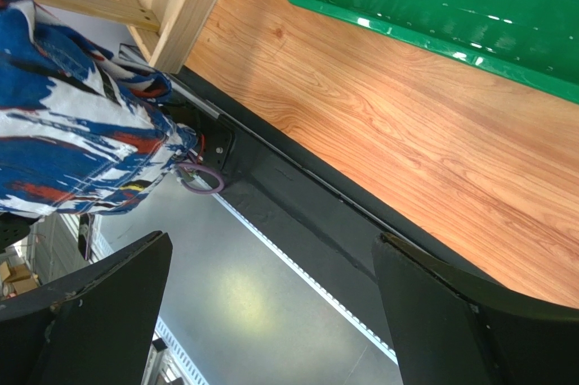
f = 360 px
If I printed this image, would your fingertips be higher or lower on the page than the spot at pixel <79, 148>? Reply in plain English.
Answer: The fingertips are lower in the image.
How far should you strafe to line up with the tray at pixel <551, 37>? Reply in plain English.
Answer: The off-center distance of the tray at pixel <551, 37> from the gripper centerline is 241 mm right.
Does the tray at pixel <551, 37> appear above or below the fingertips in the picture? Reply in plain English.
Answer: In the picture, the tray at pixel <551, 37> is above the fingertips.
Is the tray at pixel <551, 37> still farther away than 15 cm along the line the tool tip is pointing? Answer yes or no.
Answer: yes
